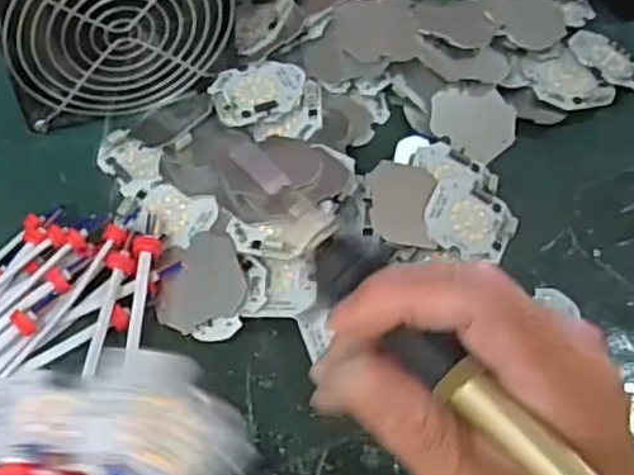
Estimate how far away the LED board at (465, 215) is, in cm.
37.8
